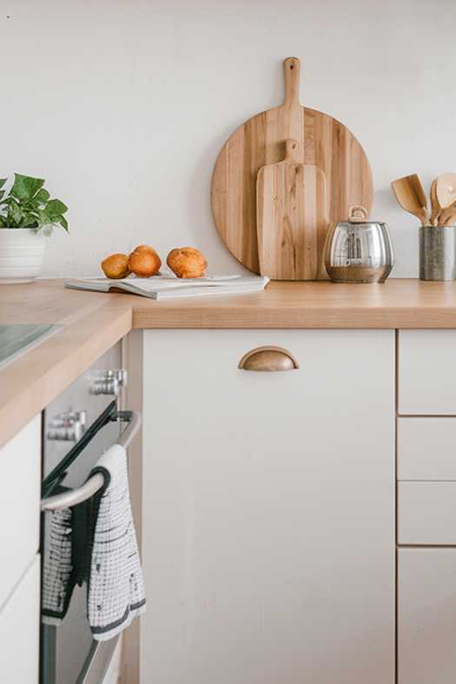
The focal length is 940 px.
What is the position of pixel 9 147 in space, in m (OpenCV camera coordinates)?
(-0.58, -0.52, 2.49)

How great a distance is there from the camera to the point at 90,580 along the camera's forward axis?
1.42 metres

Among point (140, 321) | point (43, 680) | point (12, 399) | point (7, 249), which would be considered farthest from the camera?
point (7, 249)

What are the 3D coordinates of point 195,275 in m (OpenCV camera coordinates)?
(-0.08, -0.16, 2.26)

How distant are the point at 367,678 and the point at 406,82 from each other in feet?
4.75

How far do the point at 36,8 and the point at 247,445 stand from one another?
4.36 ft

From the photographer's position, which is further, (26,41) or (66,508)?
(26,41)

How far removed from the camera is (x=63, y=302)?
6.43 ft

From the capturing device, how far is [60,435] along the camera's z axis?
1.29 meters

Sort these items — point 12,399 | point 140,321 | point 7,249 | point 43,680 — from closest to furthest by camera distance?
1. point 12,399
2. point 43,680
3. point 140,321
4. point 7,249

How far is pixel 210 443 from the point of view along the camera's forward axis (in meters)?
1.92

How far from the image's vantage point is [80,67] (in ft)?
8.06

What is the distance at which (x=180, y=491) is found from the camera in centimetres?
194

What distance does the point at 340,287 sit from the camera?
225 cm

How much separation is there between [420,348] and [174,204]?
2.96ft

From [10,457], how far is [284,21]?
5.56ft

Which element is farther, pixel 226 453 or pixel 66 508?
pixel 226 453

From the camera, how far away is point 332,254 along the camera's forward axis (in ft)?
7.56

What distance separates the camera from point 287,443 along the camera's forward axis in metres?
1.91

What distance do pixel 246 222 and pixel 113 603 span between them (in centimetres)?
126

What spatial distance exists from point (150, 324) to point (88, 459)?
455mm

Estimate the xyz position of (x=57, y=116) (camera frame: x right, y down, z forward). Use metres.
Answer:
(-0.45, -0.60, 2.48)

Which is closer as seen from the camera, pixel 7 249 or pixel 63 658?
pixel 63 658
